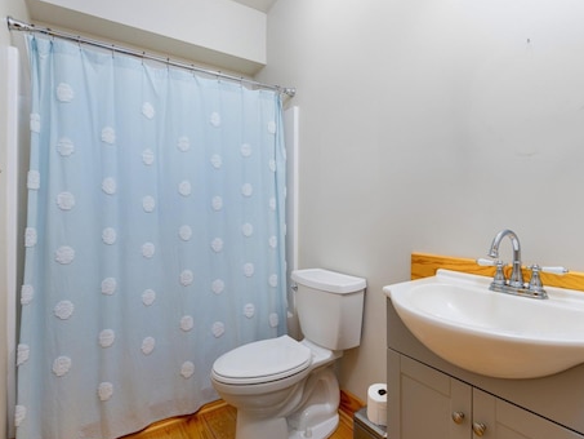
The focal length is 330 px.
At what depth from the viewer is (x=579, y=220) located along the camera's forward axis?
0.90m

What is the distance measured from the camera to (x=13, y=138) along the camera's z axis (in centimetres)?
148

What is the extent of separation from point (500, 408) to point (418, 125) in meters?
1.00

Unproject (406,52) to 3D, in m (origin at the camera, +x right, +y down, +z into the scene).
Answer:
(0.49, -0.71, 1.37)

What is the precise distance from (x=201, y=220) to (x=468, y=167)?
1.32 meters

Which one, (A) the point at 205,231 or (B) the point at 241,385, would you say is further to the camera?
(A) the point at 205,231

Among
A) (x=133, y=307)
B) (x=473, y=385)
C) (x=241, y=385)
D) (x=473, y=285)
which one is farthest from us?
(x=133, y=307)

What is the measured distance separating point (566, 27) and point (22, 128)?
2.15m

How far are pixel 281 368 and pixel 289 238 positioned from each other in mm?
906

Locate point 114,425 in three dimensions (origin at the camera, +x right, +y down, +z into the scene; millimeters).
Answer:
(-828, 962, 1620)

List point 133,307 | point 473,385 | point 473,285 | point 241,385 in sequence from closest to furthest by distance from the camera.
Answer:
point 473,385
point 473,285
point 241,385
point 133,307

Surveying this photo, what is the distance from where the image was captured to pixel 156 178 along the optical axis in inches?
67.0

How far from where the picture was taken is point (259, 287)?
2.00 m

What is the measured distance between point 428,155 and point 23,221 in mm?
1794

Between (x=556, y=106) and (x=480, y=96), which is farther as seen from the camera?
(x=480, y=96)

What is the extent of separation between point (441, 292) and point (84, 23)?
228cm

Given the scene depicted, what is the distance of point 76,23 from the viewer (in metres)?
1.89

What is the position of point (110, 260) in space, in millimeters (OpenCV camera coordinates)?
(-842, 187, 1593)

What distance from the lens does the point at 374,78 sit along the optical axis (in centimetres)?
152

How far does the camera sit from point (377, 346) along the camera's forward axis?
5.14ft

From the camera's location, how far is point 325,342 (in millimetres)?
1621

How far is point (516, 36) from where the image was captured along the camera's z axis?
101 centimetres

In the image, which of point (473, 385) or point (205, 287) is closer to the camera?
point (473, 385)
